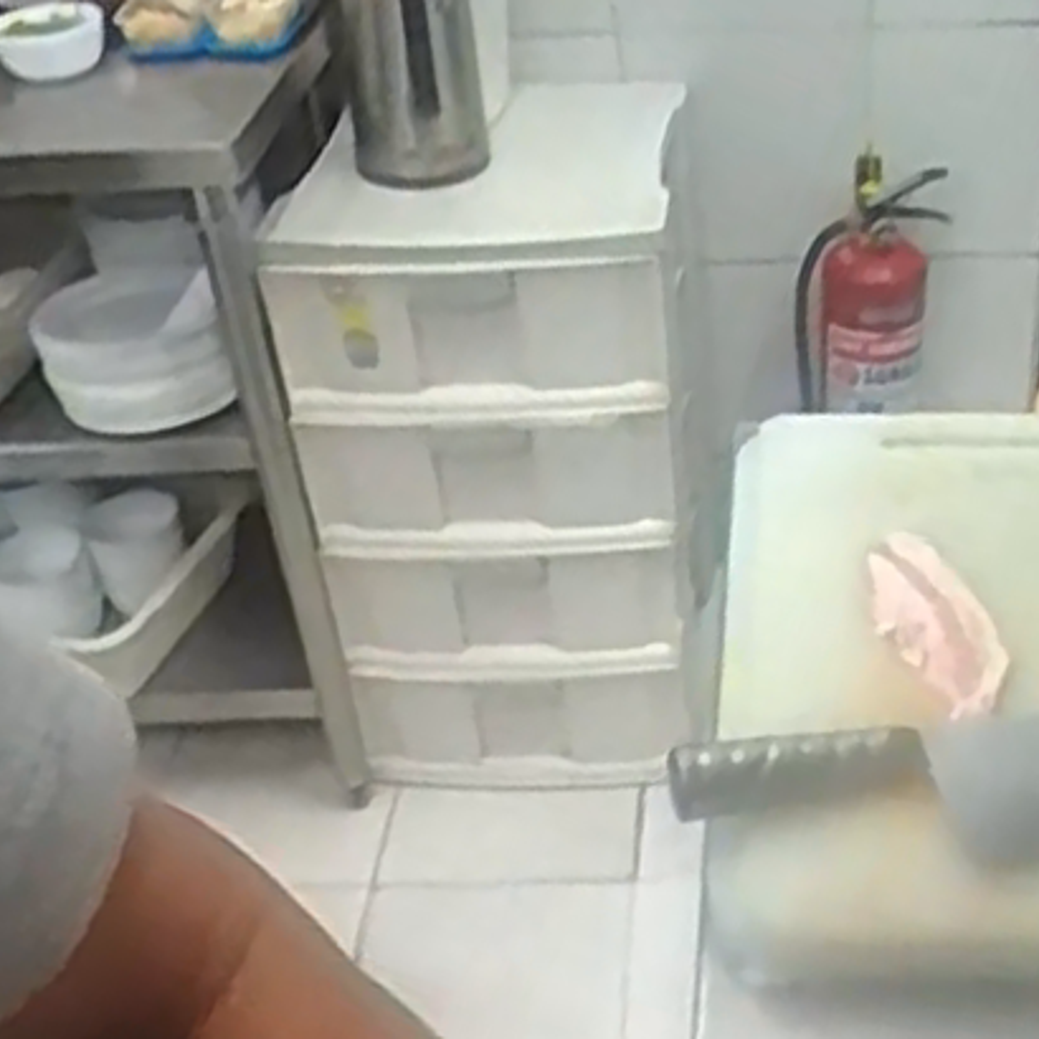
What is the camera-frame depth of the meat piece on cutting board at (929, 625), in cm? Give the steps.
Edge pixels: (869, 548), (997, 698)
Actual size parallel to the image plane ≈ 9.8 cm
Size in the image = √((997 - 869)² + (698 - 548)²) = 197 px
Focal length ≈ 1580 px
Distance from the camera = focal length · actual size / size in the image = 1580 · 9.8 / 197 = 78.6 cm
